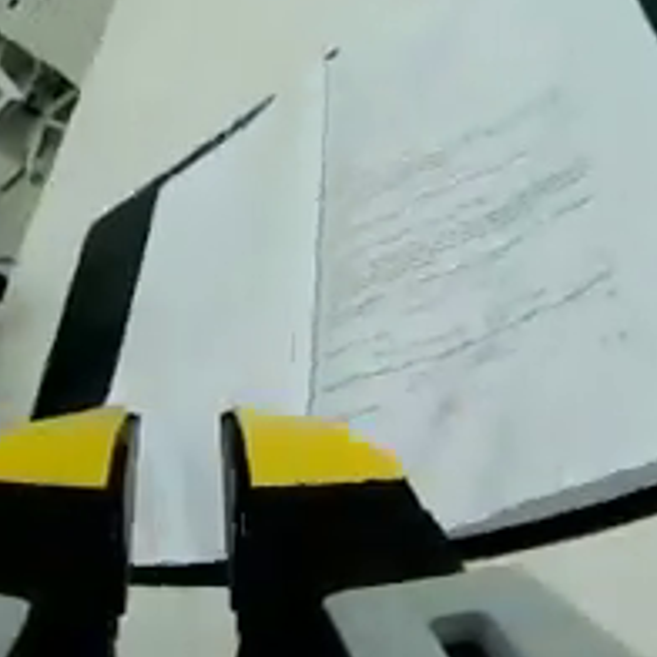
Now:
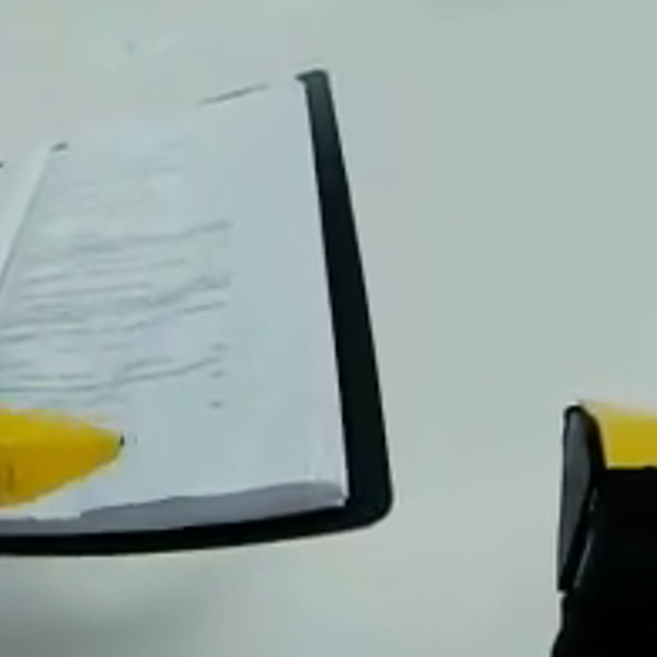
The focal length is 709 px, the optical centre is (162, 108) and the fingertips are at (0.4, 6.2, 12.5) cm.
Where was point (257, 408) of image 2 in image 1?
out of view
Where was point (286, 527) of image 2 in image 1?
out of view
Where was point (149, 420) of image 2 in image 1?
[548, 374]
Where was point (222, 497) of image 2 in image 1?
out of view
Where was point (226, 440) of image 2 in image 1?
[647, 379]
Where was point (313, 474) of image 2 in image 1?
out of view
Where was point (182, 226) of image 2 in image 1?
[506, 110]
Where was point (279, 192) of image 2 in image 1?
[603, 31]
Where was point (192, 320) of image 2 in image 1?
[559, 228]
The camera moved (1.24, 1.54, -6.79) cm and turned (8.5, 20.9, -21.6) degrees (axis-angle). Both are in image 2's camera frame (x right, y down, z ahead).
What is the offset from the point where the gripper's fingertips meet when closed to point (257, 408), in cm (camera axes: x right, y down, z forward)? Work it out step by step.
Match in image 1: out of view, so can't triangulate
Depth ≈ 25.4 cm
Right of the camera ≈ 3.7 cm
Down from the camera ≈ 11.6 cm
From the fingertips = (right, down, depth) − fingertips = (3.7, 11.6, 25.4) − (0.4, 6.2, 12.5) = (3.3, 5.4, 12.9) cm
Between the fingers? no
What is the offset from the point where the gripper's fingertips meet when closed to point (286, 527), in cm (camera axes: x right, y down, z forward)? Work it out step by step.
Match in image 1: out of view, so can't triangulate
Depth ≈ 21.6 cm
Right of the camera ≈ 4.4 cm
Down from the camera ≈ 14.8 cm
From the fingertips = (right, down, depth) − fingertips = (4.4, 14.8, 21.6) − (0.4, 6.2, 12.5) = (4.0, 8.6, 9.1) cm
Between the fingers? no
